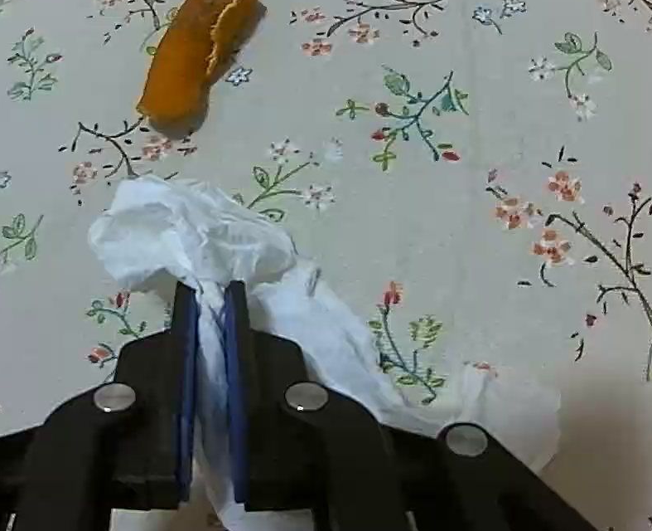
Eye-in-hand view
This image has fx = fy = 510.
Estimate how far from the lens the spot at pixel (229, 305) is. About 107 millimetres.
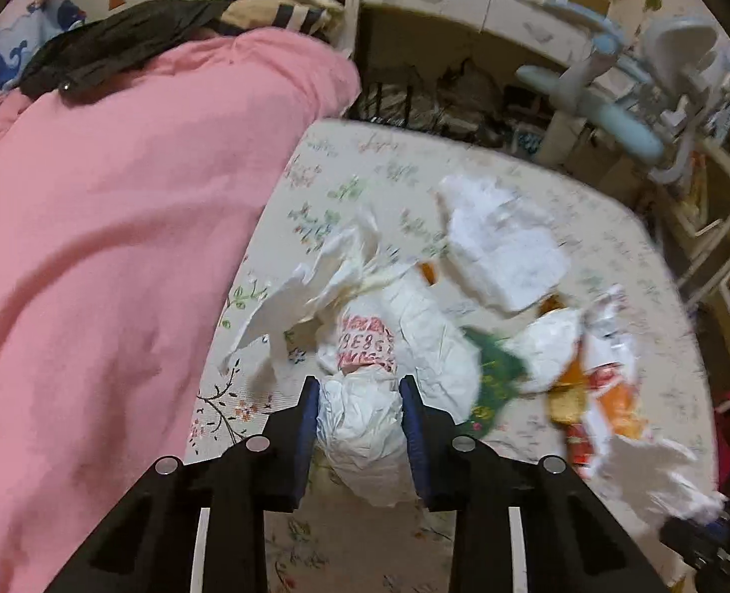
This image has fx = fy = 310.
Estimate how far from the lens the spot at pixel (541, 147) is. About 1088 millimetres.
